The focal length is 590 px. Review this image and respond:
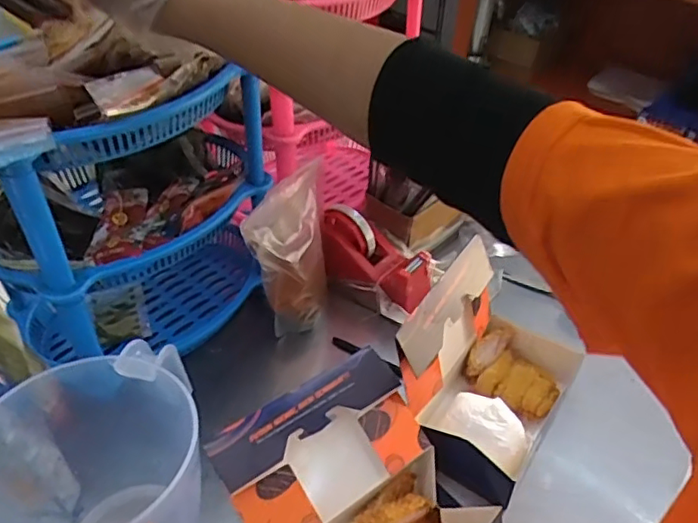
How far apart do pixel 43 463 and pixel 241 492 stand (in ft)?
0.55

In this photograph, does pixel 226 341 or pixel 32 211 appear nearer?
pixel 32 211

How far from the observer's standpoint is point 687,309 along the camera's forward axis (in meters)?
0.25

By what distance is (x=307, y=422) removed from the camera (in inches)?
20.03

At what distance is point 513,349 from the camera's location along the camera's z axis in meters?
0.67

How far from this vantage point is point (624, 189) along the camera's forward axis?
0.868ft

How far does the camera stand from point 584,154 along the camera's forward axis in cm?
28.8

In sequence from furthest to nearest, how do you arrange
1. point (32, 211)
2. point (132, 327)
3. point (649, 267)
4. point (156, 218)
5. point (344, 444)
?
point (132, 327) > point (156, 218) > point (344, 444) > point (32, 211) > point (649, 267)

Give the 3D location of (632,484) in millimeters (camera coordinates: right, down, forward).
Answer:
(273, 215, 554)

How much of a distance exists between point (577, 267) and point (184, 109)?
0.36 meters

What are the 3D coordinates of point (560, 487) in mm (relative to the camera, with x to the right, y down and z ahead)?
(203, 218, 556)

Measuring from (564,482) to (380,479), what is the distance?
0.622ft

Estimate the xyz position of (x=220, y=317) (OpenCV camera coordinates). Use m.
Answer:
(-0.153, 0.067, 0.712)

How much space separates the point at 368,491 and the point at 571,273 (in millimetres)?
307

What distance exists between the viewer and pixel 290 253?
2.051ft

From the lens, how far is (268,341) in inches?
28.94

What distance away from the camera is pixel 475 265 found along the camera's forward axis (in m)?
0.59

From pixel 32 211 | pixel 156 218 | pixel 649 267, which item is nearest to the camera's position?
pixel 649 267

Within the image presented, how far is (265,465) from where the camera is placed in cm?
49.1

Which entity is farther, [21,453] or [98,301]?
[98,301]

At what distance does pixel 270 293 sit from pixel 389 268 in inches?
5.89

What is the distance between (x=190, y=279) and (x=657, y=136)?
2.021ft

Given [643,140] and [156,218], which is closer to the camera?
[643,140]
